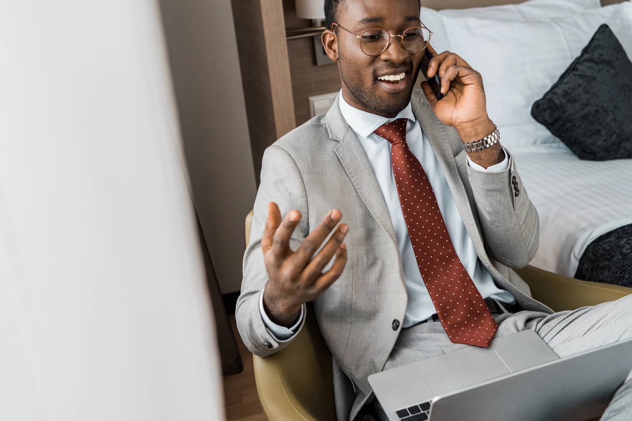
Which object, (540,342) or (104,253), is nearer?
(104,253)

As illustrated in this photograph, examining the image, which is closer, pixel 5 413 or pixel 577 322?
pixel 5 413

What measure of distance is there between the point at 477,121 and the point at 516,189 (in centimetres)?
17

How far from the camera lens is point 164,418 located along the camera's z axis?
111cm

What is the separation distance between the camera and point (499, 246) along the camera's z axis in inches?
50.7

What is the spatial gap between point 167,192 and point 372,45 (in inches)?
21.7

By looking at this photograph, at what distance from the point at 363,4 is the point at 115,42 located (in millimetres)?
522

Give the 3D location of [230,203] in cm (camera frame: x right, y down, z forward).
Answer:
(-35, -3, 230)

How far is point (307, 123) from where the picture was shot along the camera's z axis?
131 centimetres

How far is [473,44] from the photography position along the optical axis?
2.09 meters

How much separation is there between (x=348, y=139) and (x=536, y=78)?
1.14 m

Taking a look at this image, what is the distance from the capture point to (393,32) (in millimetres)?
1232

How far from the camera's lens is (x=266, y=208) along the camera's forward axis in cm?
115

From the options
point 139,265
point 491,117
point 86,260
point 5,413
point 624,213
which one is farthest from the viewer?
point 491,117

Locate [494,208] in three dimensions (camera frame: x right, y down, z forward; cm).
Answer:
(38, 0, 122)

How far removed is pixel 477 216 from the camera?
1.29 m

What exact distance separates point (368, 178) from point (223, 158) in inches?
43.8

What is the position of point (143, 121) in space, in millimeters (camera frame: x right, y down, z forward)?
(-347, -178, 1138)

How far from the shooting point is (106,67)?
100cm

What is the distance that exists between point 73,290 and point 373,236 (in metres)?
0.60

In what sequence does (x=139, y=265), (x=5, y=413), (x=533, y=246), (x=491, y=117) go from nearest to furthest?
1. (x=5, y=413)
2. (x=139, y=265)
3. (x=533, y=246)
4. (x=491, y=117)

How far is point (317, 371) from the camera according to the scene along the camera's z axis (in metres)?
1.21

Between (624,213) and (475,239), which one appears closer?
(475,239)
